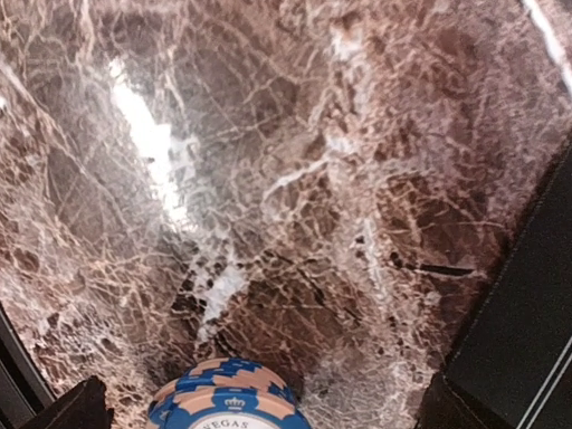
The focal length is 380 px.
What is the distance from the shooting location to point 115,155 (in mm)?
97

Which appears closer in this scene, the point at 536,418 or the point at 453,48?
the point at 453,48

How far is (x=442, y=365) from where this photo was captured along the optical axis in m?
0.11

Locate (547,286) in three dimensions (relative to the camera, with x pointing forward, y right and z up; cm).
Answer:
(10.1, 8.3, -2.3)

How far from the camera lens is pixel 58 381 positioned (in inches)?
4.47

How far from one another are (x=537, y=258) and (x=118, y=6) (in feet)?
0.47

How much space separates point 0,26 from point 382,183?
127 mm

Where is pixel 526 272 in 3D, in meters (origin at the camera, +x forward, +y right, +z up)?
(0.100, 0.073, -0.017)

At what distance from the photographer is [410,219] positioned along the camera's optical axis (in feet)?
0.33

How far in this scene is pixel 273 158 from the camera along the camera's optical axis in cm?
9.7

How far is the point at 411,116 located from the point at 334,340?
6.6 centimetres

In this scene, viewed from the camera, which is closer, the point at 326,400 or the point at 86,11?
the point at 86,11

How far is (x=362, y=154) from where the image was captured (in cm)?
9.6

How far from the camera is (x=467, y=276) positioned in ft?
0.34

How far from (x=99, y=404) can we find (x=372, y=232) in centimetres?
8.8

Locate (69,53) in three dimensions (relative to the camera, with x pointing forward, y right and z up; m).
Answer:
(0.090, -0.061, 0.046)

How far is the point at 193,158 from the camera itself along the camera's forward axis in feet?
0.32

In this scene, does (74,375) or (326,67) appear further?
(74,375)

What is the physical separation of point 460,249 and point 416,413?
0.06 meters

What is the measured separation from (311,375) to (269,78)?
8.6 centimetres

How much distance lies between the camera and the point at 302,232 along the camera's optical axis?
0.10 m
